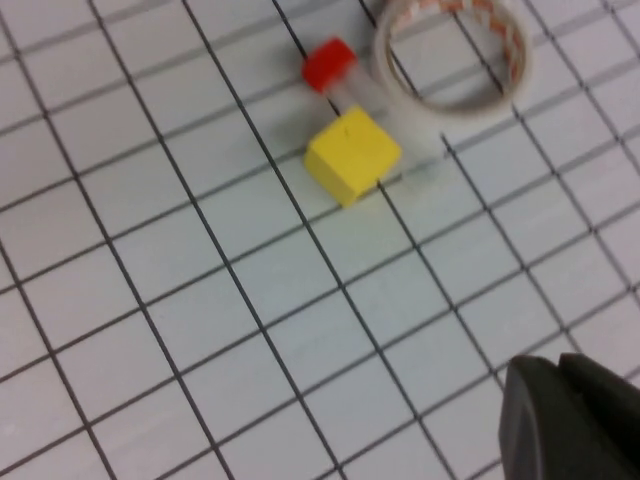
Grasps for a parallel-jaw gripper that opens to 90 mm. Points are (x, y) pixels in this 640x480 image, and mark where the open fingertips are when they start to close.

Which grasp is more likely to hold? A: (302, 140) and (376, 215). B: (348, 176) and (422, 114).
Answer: A

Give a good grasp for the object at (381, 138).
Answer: [[326, 103], [369, 234]]

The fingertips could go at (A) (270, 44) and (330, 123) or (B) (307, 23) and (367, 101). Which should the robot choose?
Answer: B

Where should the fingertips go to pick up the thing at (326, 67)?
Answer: [[304, 44], [350, 92]]

